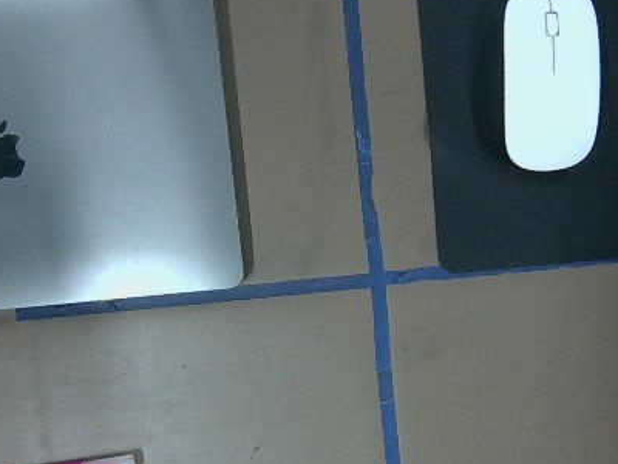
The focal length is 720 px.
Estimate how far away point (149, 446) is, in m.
0.51
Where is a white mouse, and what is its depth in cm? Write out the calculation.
Location: (552, 75)
Edge pixels: (504, 78), (600, 78)
Span in the image = 600 - 504 = 96 px
Physical span ≈ 5.9 cm
Depth = focal length × physical span / span in the image = 720 × 5.9 / 96 = 44.2 cm
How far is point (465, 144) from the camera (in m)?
0.47
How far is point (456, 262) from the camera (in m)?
0.48
